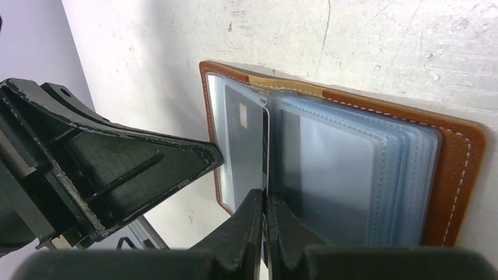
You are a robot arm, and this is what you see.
left/right shift for the card holder located at (x=459, y=133): Right by 5.7 centimeters
the card holder located at (x=459, y=133) depth: 8.8 centimeters
